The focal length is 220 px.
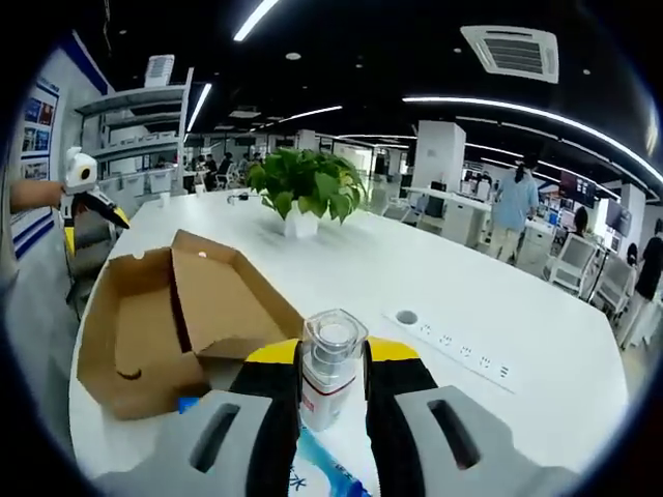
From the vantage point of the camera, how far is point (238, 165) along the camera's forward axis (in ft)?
18.147

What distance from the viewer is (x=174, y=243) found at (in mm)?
348

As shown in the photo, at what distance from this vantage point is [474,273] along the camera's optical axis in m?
0.546

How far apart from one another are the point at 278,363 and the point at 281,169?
0.549 meters

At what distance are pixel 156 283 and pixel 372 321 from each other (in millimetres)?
428

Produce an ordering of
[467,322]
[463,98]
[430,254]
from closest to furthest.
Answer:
1. [467,322]
2. [430,254]
3. [463,98]

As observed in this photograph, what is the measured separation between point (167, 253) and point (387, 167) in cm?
577.2

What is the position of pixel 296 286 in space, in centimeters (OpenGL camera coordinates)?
(-7.3, -8.6, -43.9)

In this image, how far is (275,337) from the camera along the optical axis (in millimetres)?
275

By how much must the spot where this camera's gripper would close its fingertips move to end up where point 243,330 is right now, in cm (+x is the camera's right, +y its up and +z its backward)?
(-12.5, -5.5, -12.1)

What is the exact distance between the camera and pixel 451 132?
13.833ft

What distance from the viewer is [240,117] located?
503.7 centimetres

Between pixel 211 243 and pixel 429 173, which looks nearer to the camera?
pixel 211 243

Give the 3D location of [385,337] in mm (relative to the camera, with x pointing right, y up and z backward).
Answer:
(85, -147, -319)

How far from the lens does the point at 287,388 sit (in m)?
0.064

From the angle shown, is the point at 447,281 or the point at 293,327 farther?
the point at 447,281

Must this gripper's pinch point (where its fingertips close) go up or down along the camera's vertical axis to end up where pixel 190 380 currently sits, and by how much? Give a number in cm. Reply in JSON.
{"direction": "down", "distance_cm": 7.8}

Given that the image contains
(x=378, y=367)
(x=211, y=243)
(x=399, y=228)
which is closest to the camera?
(x=378, y=367)

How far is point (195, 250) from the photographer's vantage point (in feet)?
1.267

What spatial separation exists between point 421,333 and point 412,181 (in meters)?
5.499

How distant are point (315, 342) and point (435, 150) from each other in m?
5.675

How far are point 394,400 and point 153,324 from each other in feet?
1.255

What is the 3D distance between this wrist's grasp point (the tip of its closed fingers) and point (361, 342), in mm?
28

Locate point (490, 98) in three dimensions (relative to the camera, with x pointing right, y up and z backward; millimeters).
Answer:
(2641, 2441, -2302)

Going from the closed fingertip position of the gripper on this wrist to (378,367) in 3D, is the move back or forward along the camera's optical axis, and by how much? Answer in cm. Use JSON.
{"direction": "back", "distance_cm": 4.9}

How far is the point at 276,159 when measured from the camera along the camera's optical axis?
1.802ft

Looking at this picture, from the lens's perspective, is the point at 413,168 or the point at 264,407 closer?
the point at 264,407
